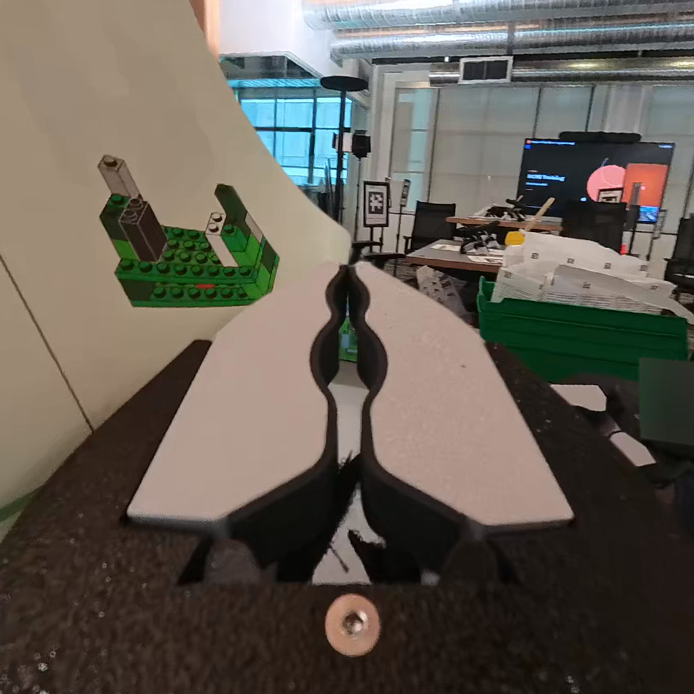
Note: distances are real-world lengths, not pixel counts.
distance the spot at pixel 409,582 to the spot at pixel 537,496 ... 30 cm
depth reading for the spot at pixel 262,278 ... 14 cm
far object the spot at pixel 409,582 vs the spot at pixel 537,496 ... the spot at pixel 409,582
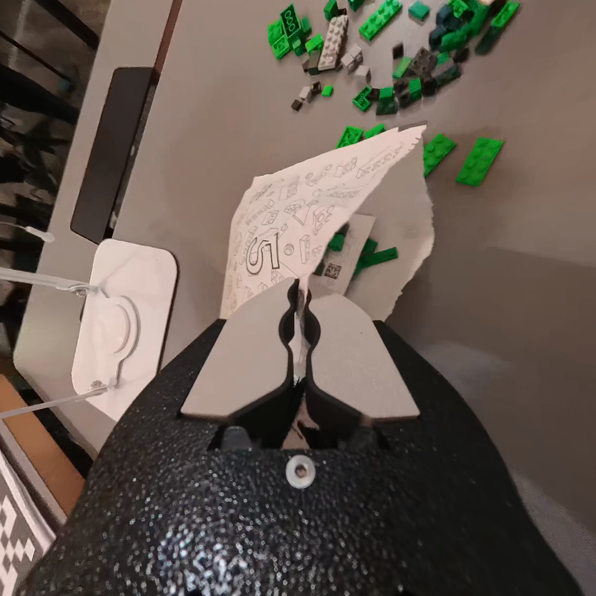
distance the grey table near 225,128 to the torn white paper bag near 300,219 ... 21 cm
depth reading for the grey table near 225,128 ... 28 cm
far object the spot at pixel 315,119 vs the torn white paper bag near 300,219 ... the spot at pixel 315,119
